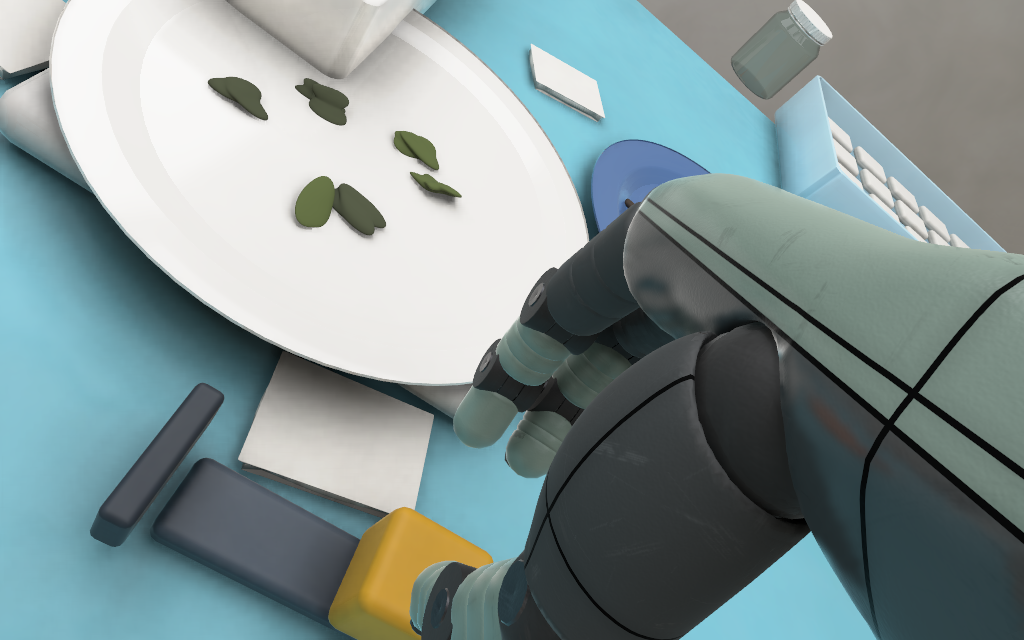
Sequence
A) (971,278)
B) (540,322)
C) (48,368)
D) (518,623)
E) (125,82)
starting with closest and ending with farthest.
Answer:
1. (971,278)
2. (518,623)
3. (540,322)
4. (48,368)
5. (125,82)

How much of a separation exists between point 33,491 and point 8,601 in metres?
0.038

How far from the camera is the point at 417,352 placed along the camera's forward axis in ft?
1.065

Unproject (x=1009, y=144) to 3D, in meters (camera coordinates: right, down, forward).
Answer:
(1.749, -0.617, 2.304)

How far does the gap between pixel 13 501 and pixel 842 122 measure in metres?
1.082

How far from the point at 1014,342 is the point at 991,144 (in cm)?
286.0

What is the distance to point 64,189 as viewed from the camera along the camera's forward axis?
30.6 cm

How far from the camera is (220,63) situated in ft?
1.172

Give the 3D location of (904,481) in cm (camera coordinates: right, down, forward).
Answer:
(3.9, 1.6, 6.5)

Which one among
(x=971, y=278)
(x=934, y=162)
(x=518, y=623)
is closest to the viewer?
(x=971, y=278)

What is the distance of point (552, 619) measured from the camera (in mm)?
109

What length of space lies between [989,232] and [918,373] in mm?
3074

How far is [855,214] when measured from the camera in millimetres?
795

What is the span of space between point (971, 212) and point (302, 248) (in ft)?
9.461

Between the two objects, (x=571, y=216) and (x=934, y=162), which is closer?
(x=571, y=216)

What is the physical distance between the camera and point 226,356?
0.309 metres

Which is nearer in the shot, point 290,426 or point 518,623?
point 518,623

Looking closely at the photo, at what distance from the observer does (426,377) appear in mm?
319

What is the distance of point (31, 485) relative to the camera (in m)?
0.241

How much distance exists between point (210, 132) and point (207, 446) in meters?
0.157

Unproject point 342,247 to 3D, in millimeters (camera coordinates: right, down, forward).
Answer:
(-88, -38, 339)

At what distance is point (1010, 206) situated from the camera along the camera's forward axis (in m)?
2.448

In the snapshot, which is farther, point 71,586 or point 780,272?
point 71,586
